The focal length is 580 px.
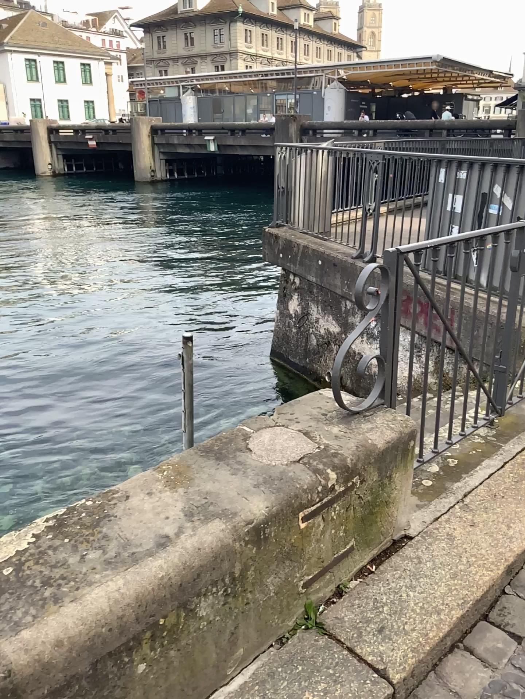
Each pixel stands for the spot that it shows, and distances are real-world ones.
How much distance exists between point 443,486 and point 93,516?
1.54 meters

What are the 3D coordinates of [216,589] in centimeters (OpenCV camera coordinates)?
(-12, 64, 150)

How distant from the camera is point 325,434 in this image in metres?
1.97

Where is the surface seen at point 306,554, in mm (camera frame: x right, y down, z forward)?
(136, 645, 1769)

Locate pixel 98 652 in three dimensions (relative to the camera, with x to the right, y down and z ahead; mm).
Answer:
(-350, 668, 1251)

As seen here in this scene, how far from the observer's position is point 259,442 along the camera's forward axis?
6.23ft

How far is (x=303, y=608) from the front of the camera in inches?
70.4

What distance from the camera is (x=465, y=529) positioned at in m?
2.19

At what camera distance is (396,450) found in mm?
2031

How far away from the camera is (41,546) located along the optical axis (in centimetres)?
142

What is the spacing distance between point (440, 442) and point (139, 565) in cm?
183

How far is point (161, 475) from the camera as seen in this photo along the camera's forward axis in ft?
5.60

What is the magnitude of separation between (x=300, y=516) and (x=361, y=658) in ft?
1.42

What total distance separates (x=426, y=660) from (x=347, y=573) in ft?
1.14

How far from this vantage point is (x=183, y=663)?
1.47 meters

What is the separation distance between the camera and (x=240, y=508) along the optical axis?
1.59 meters

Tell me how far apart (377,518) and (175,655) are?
2.93ft
